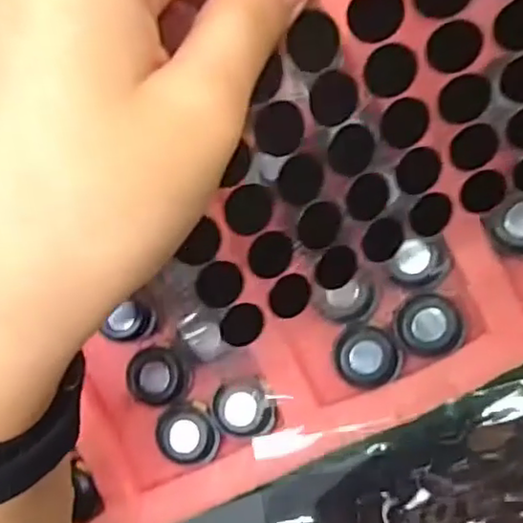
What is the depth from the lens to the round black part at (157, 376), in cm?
30.5
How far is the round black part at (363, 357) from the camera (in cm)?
28.4
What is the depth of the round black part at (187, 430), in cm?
30.5
